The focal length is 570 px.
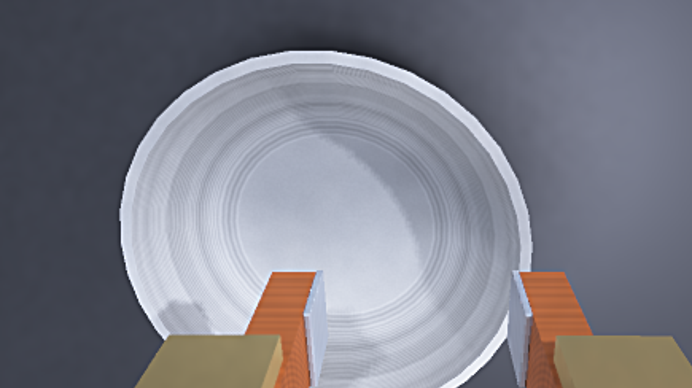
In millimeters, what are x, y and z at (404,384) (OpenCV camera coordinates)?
(19, 59, 176)

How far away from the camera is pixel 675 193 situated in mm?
161

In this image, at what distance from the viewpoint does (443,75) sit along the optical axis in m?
0.158

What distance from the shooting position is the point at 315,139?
0.545 ft

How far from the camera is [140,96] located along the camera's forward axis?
0.568 ft

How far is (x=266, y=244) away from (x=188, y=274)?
0.97 inches

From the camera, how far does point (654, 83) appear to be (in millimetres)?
151

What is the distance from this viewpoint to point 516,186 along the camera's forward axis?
14.3cm

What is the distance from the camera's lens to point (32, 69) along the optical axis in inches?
6.88

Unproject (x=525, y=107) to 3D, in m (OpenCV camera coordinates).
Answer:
(0.051, -0.025, 0.158)

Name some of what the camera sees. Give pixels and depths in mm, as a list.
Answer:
- bowl (334, 205): 173 mm

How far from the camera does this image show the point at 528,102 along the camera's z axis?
15.8 cm
